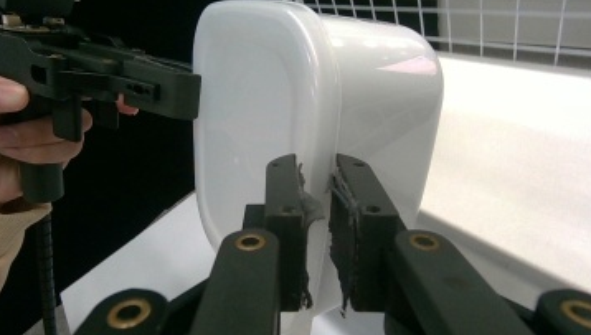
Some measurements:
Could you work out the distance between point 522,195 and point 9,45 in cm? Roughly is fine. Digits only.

27

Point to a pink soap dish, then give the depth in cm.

no pink soap dish visible

